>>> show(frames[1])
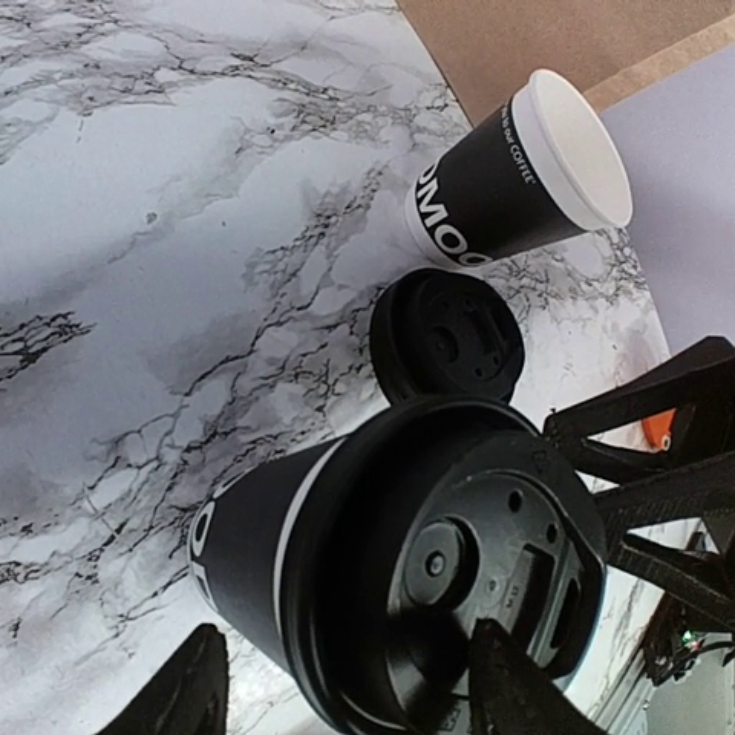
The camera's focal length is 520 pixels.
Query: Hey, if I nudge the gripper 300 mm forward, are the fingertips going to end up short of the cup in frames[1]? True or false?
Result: false
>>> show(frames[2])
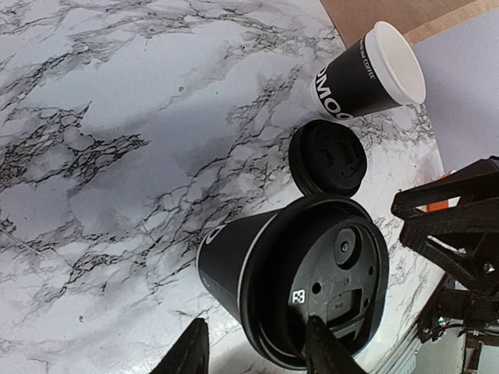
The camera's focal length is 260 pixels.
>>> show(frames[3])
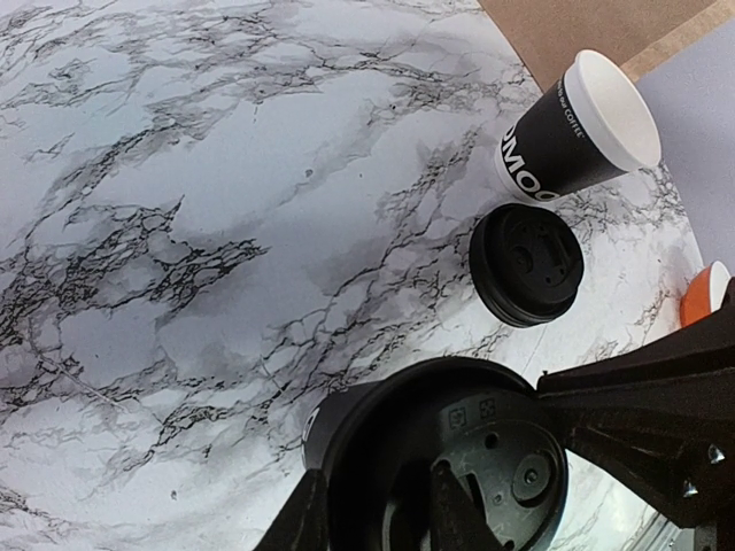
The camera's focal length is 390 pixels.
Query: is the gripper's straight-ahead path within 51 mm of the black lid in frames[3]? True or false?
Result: false
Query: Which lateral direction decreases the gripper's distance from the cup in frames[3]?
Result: right
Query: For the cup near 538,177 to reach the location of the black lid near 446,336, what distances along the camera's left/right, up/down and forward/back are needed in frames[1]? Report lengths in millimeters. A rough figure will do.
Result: 38 mm left, then 71 mm down, then 39 mm forward
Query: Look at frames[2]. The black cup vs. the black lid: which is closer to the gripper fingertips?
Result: the black cup
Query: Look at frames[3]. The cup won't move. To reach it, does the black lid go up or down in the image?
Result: up
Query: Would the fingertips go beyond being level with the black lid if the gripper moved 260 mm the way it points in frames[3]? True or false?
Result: true
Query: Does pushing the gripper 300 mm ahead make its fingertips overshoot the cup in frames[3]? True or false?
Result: true
